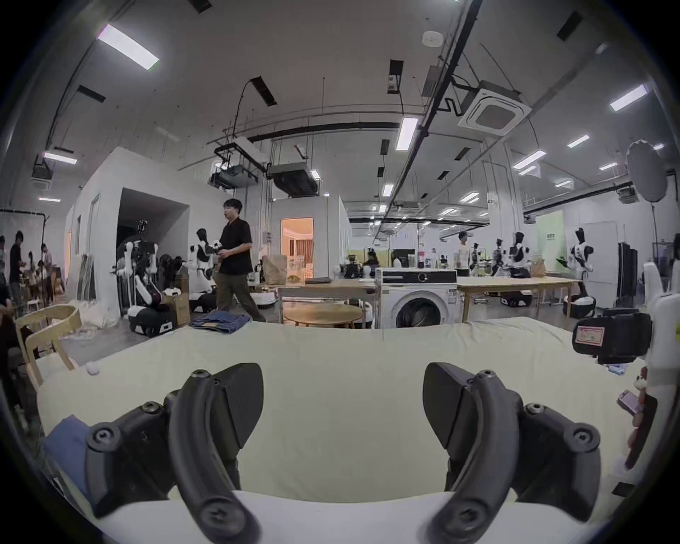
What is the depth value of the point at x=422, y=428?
Around 0.31 m.
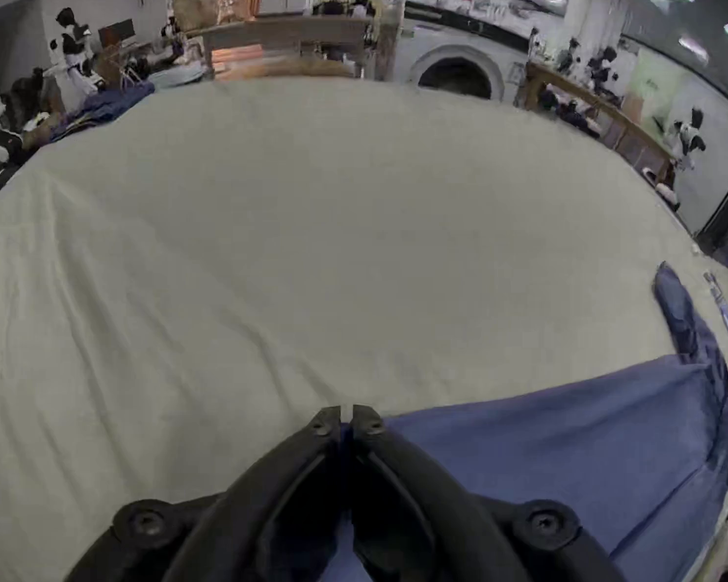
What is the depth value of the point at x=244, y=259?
Around 0.20 m.
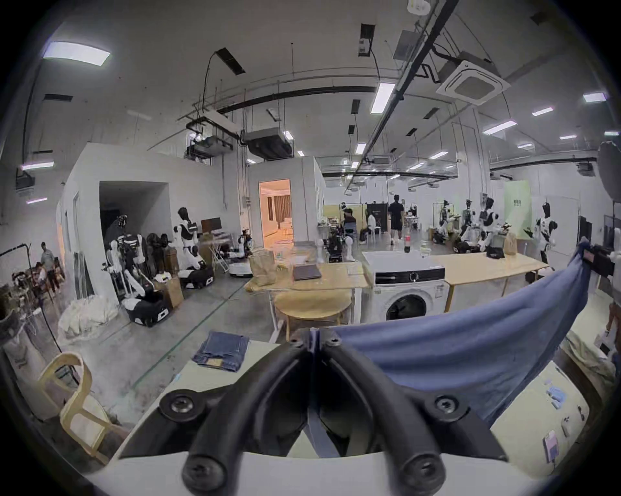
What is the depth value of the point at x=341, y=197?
Around 8.01 m.
